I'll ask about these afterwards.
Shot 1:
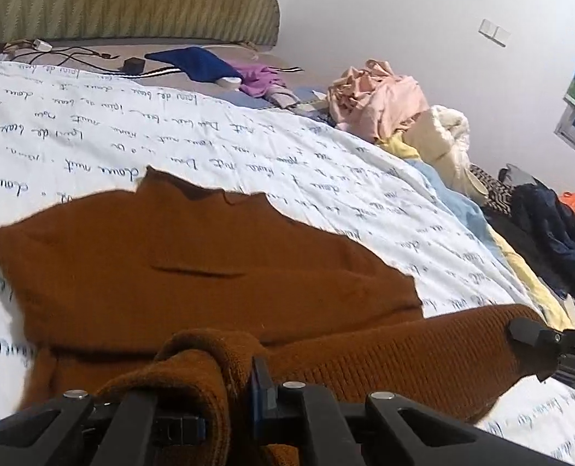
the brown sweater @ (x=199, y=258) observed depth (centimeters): 38.7
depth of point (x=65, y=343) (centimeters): 23.3
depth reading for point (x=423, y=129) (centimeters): 106.0
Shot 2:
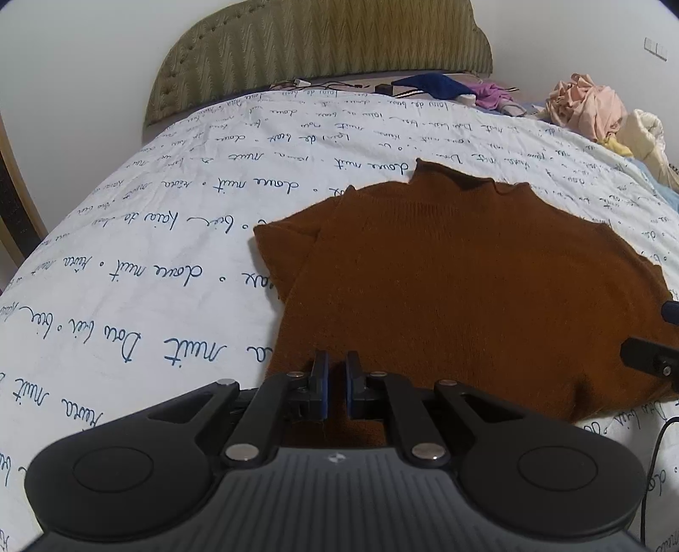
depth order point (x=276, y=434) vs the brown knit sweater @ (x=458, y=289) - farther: brown knit sweater @ (x=458, y=289)
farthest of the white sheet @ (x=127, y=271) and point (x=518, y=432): white sheet @ (x=127, y=271)
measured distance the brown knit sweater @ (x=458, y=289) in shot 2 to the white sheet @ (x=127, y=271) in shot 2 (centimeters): 27.1
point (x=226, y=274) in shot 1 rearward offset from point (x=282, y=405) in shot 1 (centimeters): 28.3
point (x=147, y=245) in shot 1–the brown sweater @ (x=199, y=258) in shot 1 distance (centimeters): 5.2
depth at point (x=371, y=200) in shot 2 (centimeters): 30.3
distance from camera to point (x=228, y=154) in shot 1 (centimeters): 61.2
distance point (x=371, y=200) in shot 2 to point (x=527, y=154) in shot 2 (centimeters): 34.9
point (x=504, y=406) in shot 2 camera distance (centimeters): 7.4
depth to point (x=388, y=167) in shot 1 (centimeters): 83.6
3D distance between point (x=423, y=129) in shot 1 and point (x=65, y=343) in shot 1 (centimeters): 104.0
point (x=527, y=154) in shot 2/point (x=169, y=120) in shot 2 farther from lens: point (x=169, y=120) in shot 2
